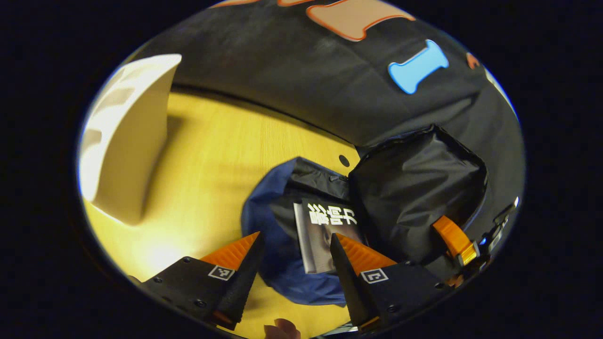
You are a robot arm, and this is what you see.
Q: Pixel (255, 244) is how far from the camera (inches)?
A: Approximately 4.7in.
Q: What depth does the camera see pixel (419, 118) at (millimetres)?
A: Pixel (419, 118) sits about 421mm away.
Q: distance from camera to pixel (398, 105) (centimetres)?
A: Roughly 37.6cm from the viewpoint.
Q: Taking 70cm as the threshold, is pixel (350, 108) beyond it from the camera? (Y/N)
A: N
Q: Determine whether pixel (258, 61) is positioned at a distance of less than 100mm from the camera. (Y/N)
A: N
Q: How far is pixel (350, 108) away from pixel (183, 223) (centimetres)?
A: Approximately 50.5cm.
